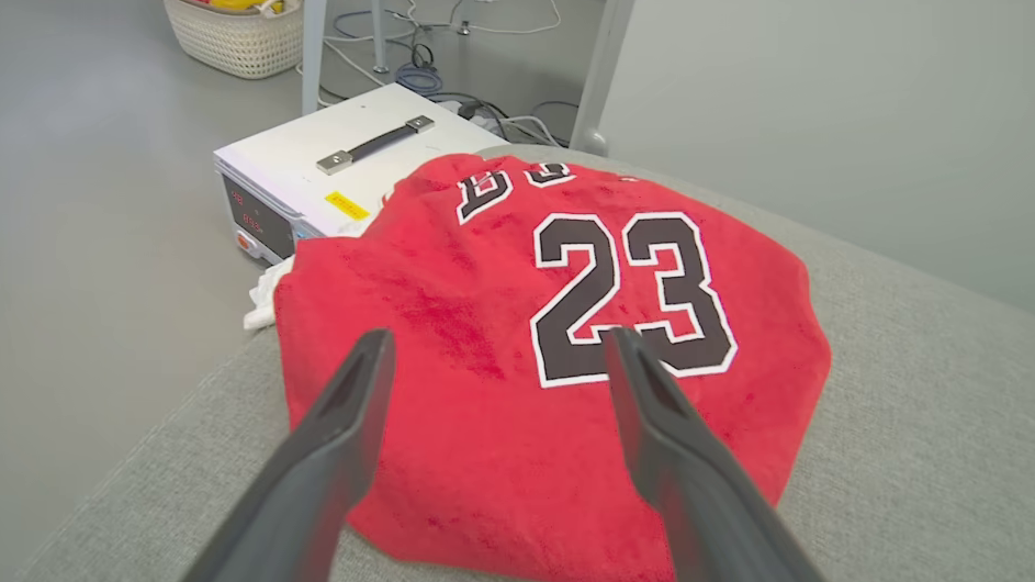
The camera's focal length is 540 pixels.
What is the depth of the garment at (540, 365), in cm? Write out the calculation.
True size ≈ 17.7 cm
Edges: (478, 569), (601, 171)
Size in pixels = √((601 − 478)² + (569 − 171)²) = 417 px
Depth = focal length × true size ÷ size in pixels = 540 × 17.7 ÷ 417 = 22.9 cm
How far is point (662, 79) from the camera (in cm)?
59.2
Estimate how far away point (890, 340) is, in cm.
29.7
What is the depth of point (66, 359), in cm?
66.7
